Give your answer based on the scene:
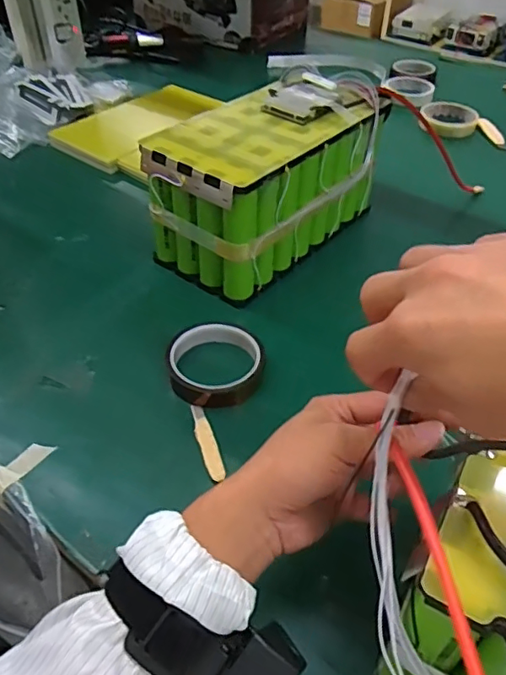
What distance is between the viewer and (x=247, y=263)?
0.556m

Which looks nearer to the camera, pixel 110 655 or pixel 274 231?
pixel 110 655

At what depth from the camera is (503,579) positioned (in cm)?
23.2

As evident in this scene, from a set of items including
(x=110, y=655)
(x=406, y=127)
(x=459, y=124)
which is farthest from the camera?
(x=459, y=124)

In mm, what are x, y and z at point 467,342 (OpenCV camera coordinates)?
(78, 2, 197)

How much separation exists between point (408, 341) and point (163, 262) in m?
0.466

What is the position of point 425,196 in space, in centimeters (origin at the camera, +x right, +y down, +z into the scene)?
(24.1, -19.7, 75.8)

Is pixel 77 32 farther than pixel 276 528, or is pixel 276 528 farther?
pixel 77 32

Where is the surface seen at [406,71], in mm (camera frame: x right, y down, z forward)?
(301, -520, 1060)

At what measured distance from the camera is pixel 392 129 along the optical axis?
2.644 feet

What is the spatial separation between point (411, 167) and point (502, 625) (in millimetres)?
679

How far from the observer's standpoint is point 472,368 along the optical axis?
199mm

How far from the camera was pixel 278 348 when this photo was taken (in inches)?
22.77

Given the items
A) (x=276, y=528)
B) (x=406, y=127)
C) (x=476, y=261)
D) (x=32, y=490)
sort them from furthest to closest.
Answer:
(x=406, y=127)
(x=32, y=490)
(x=276, y=528)
(x=476, y=261)

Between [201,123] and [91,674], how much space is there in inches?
19.86

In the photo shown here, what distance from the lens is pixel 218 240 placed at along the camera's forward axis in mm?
551

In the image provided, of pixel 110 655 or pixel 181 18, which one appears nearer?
pixel 110 655

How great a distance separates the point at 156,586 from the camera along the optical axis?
276 mm

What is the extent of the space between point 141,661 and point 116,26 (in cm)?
128.2

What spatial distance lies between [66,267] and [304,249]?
278 mm

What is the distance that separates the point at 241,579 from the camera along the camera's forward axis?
29.1cm

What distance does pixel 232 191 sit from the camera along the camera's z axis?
489 millimetres

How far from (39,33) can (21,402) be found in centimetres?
82.2
